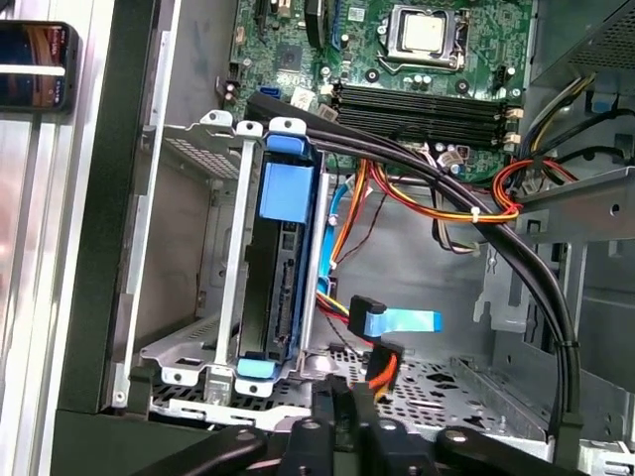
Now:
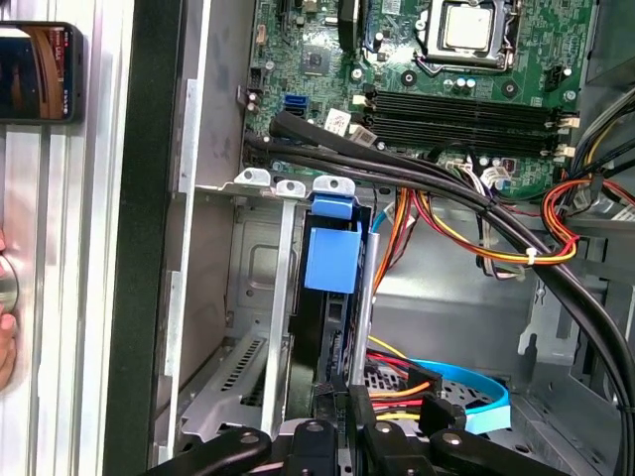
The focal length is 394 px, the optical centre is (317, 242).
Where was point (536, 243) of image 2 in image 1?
[481, 206]
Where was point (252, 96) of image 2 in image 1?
[230, 87]
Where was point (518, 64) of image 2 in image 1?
[469, 66]
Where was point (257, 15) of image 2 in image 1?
[238, 19]
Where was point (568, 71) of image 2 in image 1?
[511, 70]
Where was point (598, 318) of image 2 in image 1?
[533, 265]
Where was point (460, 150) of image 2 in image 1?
[419, 138]
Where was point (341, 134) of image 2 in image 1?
[305, 109]
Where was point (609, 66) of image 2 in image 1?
[548, 66]
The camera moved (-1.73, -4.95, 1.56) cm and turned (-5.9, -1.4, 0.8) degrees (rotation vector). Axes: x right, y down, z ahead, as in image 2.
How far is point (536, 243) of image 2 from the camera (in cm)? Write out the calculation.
Match in image 1: (481, 206)
Lens distortion: small
Corrected for the turn = (481, 206) rotated by (5.9, 1.4, -0.8) degrees = (494, 162)
Parallax in y = 162 − 243 = -81 px
Pixels from centre = 162 − 242 = -80 px
Depth = (focal length × move down − pixels from centre × move ahead) / parallax = (394 × (-4.95) − (-80) × 1.56) / (-81) = (-1950.3 − (-124.8)) / (-81) = -1825.5 / (-81) = 22.5 cm
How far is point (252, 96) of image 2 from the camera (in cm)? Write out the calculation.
Match in image 1: (230, 87)
Lens distortion: small
Corrected for the turn = (230, 87) rotated by (5.9, 1.4, -0.8) degrees = (234, 40)
Parallax in y = 40 − 96 = -56 px
Pixels from centre = 40 − 242 = -202 px
Depth = (focal length × move down − pixels from centre × move ahead) / parallax = (394 × (-4.95) − (-202) × 1.56) / (-56) = (-1950.3 − (-315.12)) / (-56) = -1635.18 / (-56) = 29.2 cm
